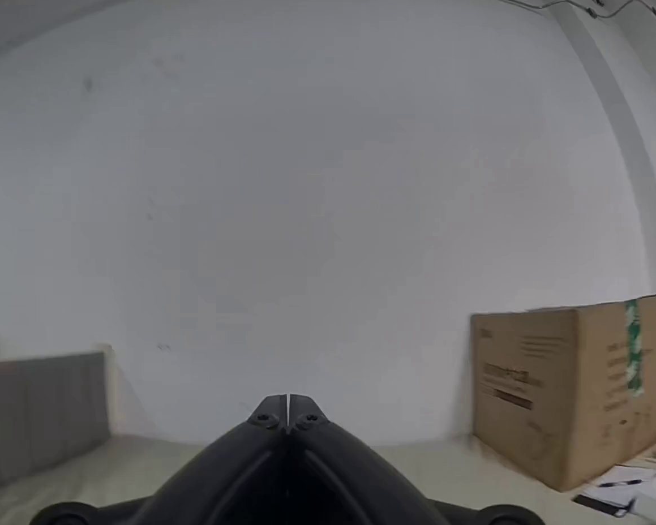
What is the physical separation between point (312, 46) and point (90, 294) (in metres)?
1.640

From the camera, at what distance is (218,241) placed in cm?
124.0

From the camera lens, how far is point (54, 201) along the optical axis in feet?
3.960

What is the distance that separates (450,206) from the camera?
1.340 meters

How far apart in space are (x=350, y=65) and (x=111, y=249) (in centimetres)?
145.2

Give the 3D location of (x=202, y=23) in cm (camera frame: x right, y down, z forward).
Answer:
(-69.0, -140.6, 143.5)

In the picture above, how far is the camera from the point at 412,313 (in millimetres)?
1248

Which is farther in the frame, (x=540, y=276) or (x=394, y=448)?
(x=540, y=276)

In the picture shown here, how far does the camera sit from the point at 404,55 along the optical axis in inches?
58.09

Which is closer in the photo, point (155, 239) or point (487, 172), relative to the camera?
point (155, 239)

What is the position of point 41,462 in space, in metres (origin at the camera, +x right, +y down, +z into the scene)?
(-0.839, 0.620, 0.570)

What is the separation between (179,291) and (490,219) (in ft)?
4.524

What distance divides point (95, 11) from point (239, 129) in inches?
71.48

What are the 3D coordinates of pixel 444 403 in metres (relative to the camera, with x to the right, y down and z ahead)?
(0.488, 0.572, 1.192)

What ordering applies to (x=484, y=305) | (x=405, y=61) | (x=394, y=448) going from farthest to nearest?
(x=405, y=61)
(x=484, y=305)
(x=394, y=448)

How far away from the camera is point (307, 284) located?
1.239 m

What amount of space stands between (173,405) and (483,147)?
1817 millimetres

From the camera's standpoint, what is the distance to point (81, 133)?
127.5 centimetres

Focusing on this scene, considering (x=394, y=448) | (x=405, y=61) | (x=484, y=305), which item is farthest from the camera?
(x=405, y=61)

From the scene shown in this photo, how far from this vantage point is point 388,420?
1165 millimetres

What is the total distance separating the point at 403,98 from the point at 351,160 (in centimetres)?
45.6

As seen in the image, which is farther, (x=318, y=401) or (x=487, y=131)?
(x=487, y=131)

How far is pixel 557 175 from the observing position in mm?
1437
